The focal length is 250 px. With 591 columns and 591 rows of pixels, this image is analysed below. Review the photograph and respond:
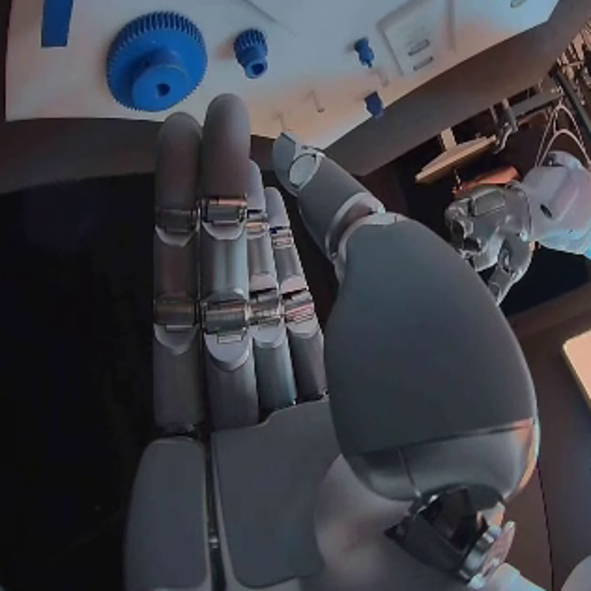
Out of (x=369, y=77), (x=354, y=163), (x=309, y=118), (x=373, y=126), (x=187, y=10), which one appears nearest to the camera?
(x=187, y=10)

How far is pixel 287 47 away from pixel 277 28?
0.070 feet

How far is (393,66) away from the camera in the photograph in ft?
0.681

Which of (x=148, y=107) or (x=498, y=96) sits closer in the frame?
(x=148, y=107)

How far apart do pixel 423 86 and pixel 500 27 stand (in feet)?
0.442

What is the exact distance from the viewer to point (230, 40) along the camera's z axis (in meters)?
0.124

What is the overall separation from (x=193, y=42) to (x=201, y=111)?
81 mm

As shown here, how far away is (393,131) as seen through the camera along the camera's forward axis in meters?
0.438

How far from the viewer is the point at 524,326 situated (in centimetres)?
197.1

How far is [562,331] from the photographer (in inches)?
63.06

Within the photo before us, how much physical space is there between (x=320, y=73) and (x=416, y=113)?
0.942ft

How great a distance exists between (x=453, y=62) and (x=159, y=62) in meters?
0.326

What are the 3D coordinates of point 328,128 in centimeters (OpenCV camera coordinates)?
(4.1, -18.3, 31.2)

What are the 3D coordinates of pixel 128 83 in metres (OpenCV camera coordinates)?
(-0.096, -0.086, 0.102)

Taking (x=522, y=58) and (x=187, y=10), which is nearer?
(x=187, y=10)

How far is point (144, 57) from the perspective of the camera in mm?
94

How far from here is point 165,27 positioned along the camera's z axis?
88mm

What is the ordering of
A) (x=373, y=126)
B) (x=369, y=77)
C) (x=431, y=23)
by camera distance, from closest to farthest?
1. (x=431, y=23)
2. (x=369, y=77)
3. (x=373, y=126)

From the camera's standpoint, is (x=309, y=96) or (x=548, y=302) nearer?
(x=309, y=96)

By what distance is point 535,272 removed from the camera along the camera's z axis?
1964mm

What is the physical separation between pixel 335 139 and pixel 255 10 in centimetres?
27.5

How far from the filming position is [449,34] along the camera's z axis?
0.525 feet

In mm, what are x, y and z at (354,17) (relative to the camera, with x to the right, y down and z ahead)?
(37, -161, 134)
